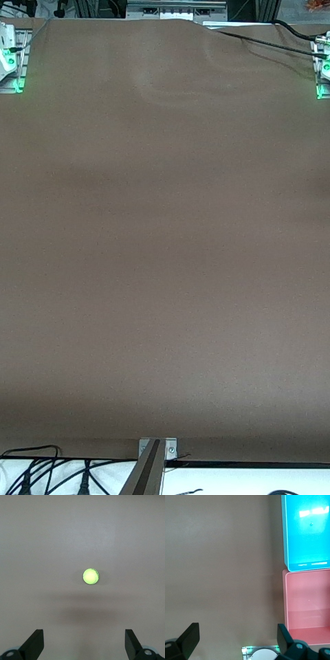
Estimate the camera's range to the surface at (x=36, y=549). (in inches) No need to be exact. 22 inches
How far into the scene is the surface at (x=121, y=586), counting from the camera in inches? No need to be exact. 22 inches
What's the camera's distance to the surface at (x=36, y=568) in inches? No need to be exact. 23 inches
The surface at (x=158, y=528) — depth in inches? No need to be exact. 20 inches
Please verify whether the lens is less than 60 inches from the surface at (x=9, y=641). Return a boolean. true
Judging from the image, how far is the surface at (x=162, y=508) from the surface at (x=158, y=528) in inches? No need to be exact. 3 inches
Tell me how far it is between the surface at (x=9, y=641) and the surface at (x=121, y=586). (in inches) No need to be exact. 22 inches
